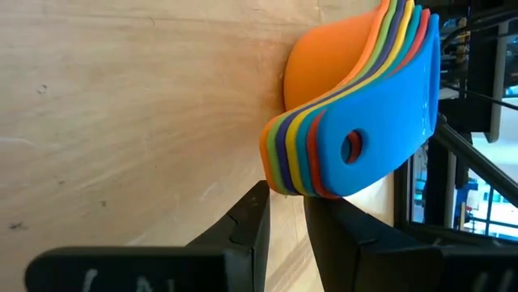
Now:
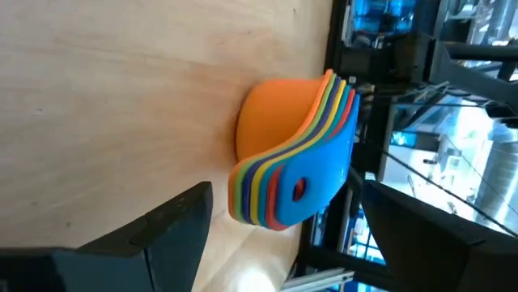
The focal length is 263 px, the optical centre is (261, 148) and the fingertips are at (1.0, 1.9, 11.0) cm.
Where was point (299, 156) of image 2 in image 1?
[346, 99]
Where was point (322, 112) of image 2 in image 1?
[381, 43]
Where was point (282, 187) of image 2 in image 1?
[323, 145]
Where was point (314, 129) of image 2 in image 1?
[372, 65]
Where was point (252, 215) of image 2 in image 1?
[296, 183]
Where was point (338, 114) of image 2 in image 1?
[407, 43]
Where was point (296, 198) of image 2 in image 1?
[352, 159]
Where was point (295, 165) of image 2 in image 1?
[338, 113]
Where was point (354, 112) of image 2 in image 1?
[431, 36]
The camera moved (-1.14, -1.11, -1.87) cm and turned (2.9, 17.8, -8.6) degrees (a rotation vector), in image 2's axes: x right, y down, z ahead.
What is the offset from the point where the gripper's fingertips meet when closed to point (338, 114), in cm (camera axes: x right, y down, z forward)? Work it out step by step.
In image 1: (407, 43)
Lens distortion: small
Corrected for the turn = (407, 43) rotated by (-2.9, -17.8, 8.6) degrees = (323, 83)
Parallax in y = 83 - 114 = -31 px
Pixels from centre = 83 - 148 = -65 px
Depth = (focal length * move down - pixels from centre * move ahead) / parallax = (263 * (-1.11) - (-65) * (-1.87)) / (-31) = (-291.93 - 121.55) / (-31) = -413.48 / (-31) = 13.3 cm
Right of the camera = (x - centre x) * depth / focal length = (338 - 261) * 13.3 / 263 = 3.9 cm
Down from the camera = (y - centre y) * depth / focal length = (114 - 148) * 13.3 / 263 = -1.7 cm
From the fingertips = (right, down, depth) - fingertips = (3.9, -1.7, 13.3) - (1.0, 1.9, 11.0) = (2.9, -3.6, 2.3) cm
Between the fingers? no
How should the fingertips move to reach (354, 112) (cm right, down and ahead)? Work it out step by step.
In image 1: (431, 36)
Lens distortion: small
Corrected for the turn = (431, 36) rotated by (-2.9, -17.8, 8.6) degrees = (341, 82)
Parallax in y = 82 - 112 = -30 px
Pixels from centre = 82 - 148 = -66 px
Depth = (focal length * move down - pixels from centre * move ahead) / parallax = (263 * (-1.11) - (-66) * (-1.87)) / (-30) = (-291.93 - 123.42) / (-30) = -415.35 / (-30) = 13.8 cm
Right of the camera = (x - centre x) * depth / focal length = (354 - 261) * 13.8 / 263 = 4.9 cm
Down from the camera = (y - centre y) * depth / focal length = (112 - 148) * 13.8 / 263 = -1.9 cm
From the fingertips = (right, down, depth) - fingertips = (4.9, -1.9, 13.8) - (1.0, 1.9, 11.0) = (3.9, -3.8, 2.8) cm
Between the fingers? no
